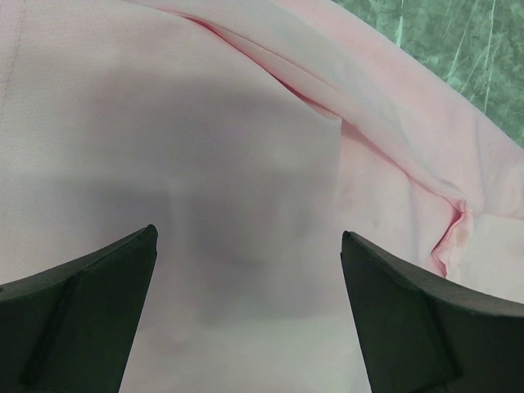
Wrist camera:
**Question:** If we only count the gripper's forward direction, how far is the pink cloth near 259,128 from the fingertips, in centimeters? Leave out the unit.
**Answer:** 7.4

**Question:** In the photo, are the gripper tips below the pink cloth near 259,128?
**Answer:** yes

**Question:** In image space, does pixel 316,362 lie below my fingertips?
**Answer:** yes

